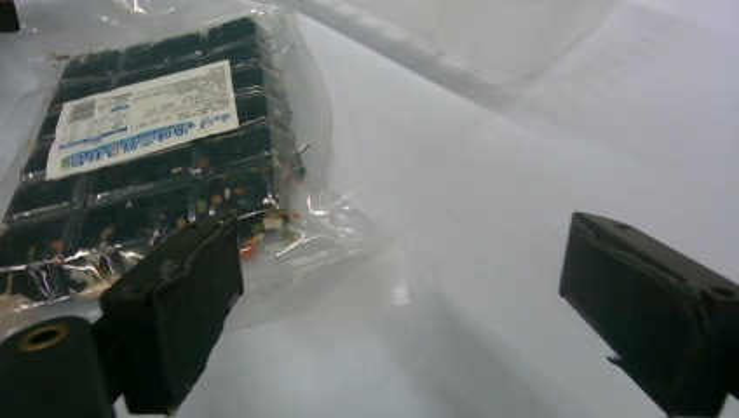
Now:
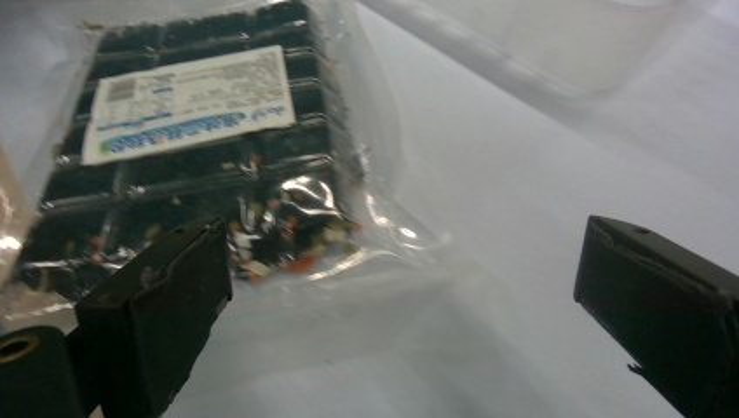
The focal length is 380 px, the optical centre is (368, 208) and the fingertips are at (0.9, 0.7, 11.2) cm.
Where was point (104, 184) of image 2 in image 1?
[65, 195]
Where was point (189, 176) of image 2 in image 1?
[141, 182]
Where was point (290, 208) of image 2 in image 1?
[232, 202]
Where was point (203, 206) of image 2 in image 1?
[153, 207]
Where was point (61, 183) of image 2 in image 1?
[26, 197]
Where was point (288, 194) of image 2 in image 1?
[230, 190]
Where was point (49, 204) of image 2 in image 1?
[14, 216]
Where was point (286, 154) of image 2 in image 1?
[230, 155]
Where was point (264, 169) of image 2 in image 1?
[209, 170]
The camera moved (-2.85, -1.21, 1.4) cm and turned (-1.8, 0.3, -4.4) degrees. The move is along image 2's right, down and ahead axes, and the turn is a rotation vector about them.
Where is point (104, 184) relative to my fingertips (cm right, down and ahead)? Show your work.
Match in image 1: (65, 195)
Lens distortion: small
With the camera's turn undone = (65, 195) rotated by (1.8, -0.3, 4.4) degrees = (63, 160)
Parallax in x = 63 − 104 = -41 px
Pixels from centre = 63 − 368 = -305 px
Depth = (focal length × move right − pixels from centre × move ahead) / parallax = (380 × (-2.85) − (-305) × 1.4) / (-41) = (-1083 − (-427)) / (-41) = -656 / (-41) = 16.0 cm
Right of the camera ≈ -11.3 cm
Down from the camera ≈ -1.0 cm
From the fingertips = (right, down, depth) − fingertips = (-11.3, -1.0, 16.0) − (0.9, 0.7, 11.2) = (-12.2, -1.7, 4.8) cm
Would closing now pinch that exact spot? no
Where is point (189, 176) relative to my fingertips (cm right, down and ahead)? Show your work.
Match in image 1: (141, 182)
Lens distortion: small
With the camera's turn undone = (141, 182) rotated by (1.8, -0.3, 4.4) degrees = (141, 152)
Parallax in x = 141 − 189 = -48 px
Pixels from centre = 141 − 368 = -227 px
Depth = (focal length × move right − pixels from centre × move ahead) / parallax = (380 × (-2.85) − (-227) × 1.4) / (-48) = (-1083 − (-317.8)) / (-48) = -765.2 / (-48) = 15.9 cm
Right of the camera = (x − centre x) × depth / focal length = (189 − 368) × 15.9 / 380 = -7.5 cm
Down from the camera = (y − centre y) × depth / focal length = (176 − 208) × 15.9 / 380 = -1.3 cm
From the fingertips = (right, down, depth) − fingertips = (-7.5, -1.3, 15.9) − (0.9, 0.7, 11.2) = (-8.4, -2.0, 4.7) cm
Would closing now pinch that exact spot? no
